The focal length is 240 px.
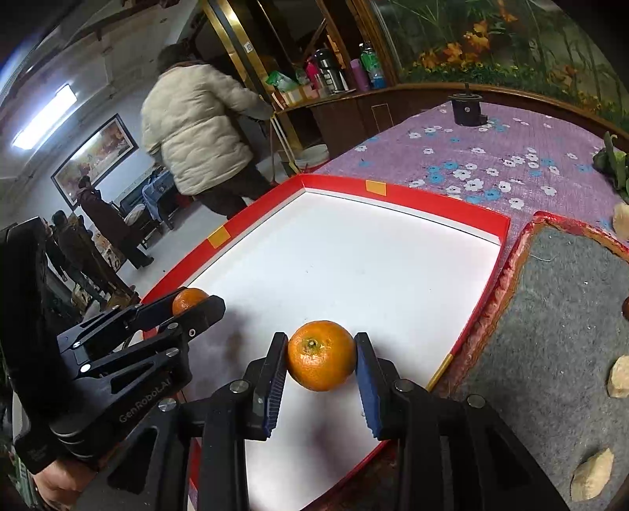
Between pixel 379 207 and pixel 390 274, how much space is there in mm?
93

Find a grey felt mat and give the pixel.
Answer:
(558, 315)

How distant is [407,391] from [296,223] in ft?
0.74

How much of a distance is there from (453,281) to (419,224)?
2.80 inches

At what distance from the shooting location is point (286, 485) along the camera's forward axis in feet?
0.31

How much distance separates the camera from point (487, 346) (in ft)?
0.36

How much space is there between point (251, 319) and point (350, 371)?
10.6 centimetres

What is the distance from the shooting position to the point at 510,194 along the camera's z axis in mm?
183

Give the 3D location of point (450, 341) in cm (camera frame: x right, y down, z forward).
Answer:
(7.9, 3.6, 12.3)

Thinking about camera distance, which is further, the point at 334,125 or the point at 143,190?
the point at 143,190

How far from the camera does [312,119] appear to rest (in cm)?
186.6

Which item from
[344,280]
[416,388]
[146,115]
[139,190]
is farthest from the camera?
[139,190]

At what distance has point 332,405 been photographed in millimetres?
121

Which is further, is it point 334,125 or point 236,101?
point 334,125

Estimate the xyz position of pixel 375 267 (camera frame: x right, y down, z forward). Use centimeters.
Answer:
(4.5, -0.9, 18.2)

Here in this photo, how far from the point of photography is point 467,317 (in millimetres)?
128

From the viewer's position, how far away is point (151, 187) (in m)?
2.62

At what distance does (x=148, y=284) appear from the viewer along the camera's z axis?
85.78 inches
